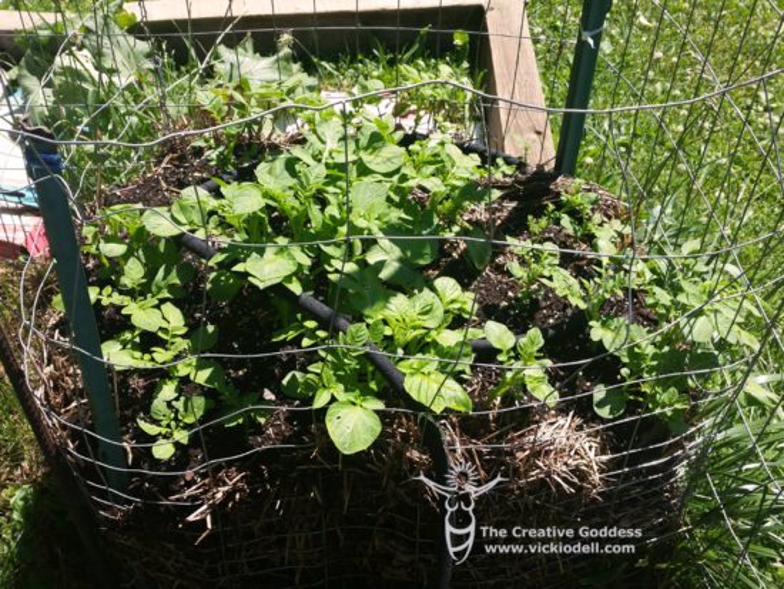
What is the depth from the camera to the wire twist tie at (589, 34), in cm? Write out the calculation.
Edges: (604, 19), (590, 46)
Actual size across the view ~ 8.1 cm
Size in the image = sqrt((604 - 590)**2 + (46 - 19)**2) = 30 px
Focal length ~ 740 px
Distance = focal length * actual size / size in the image = 740 * 8.1 / 30 = 199.8 cm
